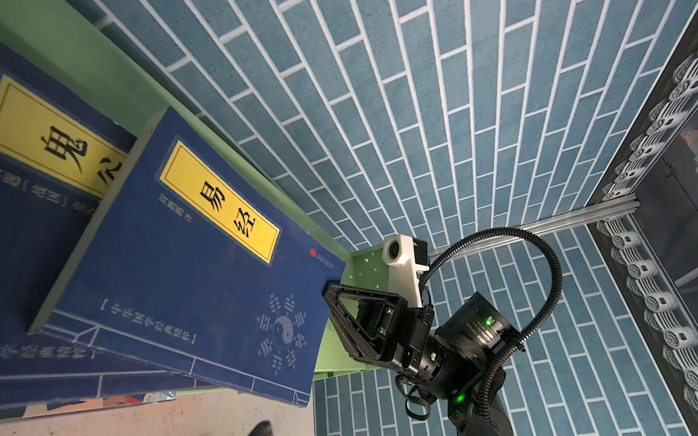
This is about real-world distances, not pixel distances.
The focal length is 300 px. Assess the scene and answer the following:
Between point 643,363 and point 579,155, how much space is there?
457 mm

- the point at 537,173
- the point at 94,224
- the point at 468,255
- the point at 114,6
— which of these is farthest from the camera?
the point at 468,255

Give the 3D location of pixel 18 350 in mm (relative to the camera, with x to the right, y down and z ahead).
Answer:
(-122, 46, 115)

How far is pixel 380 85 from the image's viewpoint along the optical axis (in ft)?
1.49

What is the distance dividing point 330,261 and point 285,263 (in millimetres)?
55

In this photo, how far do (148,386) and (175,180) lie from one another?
0.10 metres

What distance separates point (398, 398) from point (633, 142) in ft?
2.49

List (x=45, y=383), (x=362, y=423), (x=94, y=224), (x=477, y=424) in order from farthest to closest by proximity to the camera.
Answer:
(x=362, y=423)
(x=94, y=224)
(x=45, y=383)
(x=477, y=424)

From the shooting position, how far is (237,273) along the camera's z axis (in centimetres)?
20.2

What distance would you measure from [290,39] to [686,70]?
0.59 meters

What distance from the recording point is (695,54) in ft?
1.44

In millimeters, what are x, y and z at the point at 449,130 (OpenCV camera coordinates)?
(174, -136, 529)

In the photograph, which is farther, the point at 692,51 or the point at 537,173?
the point at 537,173

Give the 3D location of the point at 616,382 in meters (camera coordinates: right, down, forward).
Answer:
(0.605, 0.345, 0.600)

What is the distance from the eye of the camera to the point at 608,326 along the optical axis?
2.143 feet

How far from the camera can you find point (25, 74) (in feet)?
0.46

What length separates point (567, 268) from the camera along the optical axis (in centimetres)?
74.6

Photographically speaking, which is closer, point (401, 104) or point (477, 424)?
point (477, 424)

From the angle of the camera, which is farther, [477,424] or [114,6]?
[114,6]

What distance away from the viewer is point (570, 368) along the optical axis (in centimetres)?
64.7

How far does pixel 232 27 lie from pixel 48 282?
1.122ft

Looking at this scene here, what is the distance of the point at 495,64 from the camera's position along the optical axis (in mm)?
438

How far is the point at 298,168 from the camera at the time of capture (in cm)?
57.6
